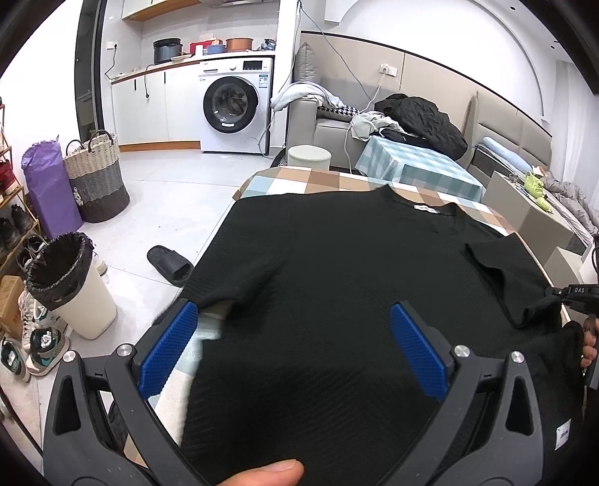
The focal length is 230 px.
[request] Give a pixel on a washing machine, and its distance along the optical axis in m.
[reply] 234,112, 2.1 metres
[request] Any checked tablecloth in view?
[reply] yes
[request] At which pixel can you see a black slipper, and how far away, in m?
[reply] 170,263, 0.9 metres
